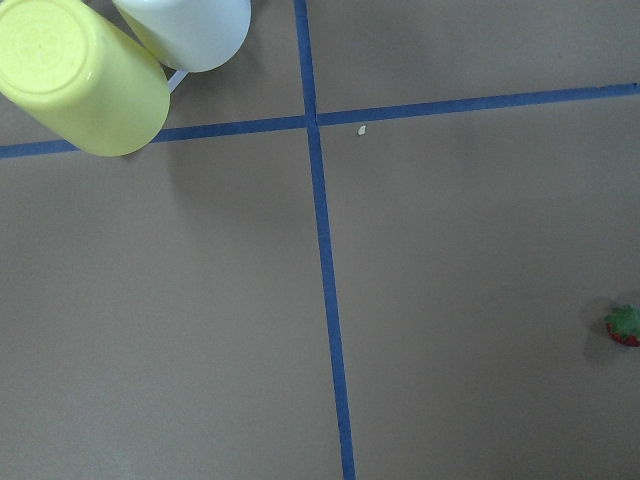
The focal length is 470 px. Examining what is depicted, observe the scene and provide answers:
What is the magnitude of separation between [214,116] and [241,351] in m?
0.188

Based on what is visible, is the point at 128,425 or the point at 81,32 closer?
the point at 81,32

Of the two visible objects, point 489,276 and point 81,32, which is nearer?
point 81,32

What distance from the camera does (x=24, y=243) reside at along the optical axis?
1.200ft

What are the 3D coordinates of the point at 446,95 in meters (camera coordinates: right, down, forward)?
(0.101, -0.118, 0.372)

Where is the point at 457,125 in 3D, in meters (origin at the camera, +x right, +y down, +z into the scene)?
(0.110, -0.094, 0.372)

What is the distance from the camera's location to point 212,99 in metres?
0.368

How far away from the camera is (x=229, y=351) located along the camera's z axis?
1.219 ft

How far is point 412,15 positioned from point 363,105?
0.268ft

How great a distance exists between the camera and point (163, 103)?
0.931 feet

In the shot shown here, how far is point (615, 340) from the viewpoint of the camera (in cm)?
37.0

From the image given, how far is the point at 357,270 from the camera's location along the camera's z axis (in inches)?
14.68

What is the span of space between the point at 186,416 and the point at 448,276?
23.8 centimetres

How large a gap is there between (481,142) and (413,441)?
0.812 ft

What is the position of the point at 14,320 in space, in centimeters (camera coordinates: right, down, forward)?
(-24.2, 6.2, 36.7)

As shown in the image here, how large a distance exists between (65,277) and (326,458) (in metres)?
0.253

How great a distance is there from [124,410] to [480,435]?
0.943 ft

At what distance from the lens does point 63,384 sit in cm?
36.9

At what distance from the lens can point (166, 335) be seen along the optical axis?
1.214ft

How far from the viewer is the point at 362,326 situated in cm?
37.4
